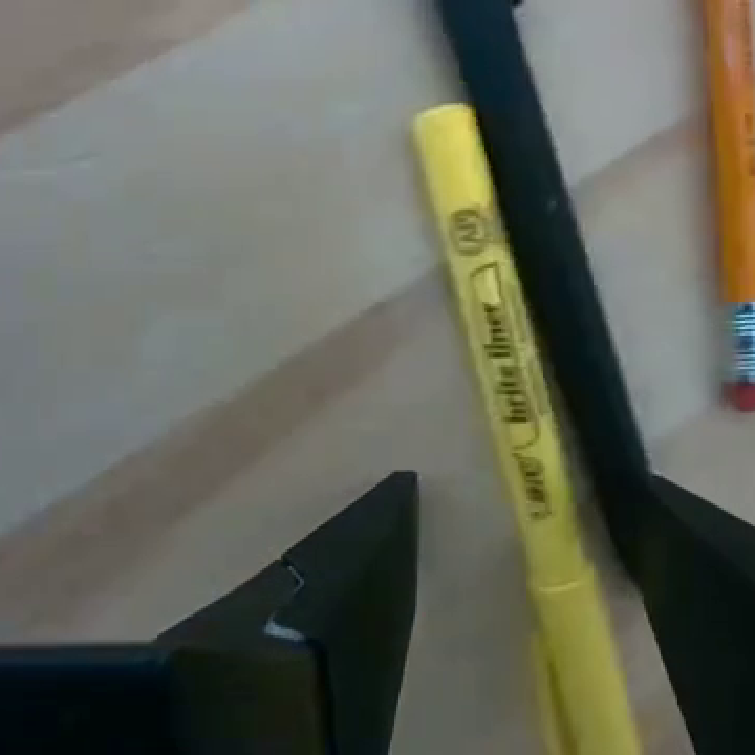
### wrist camera: gripper needs up or down to point at the yellow pen located at 581,688?
Down.

### Tell me the sideways distance I'd have to cover to line up with the yellow pen located at 581,688.
1.1 centimeters right.

### Vertically, in the tool's frame, how far is it from the tool tip's line to the orange pencil located at 732,59?
6.8 centimeters up.

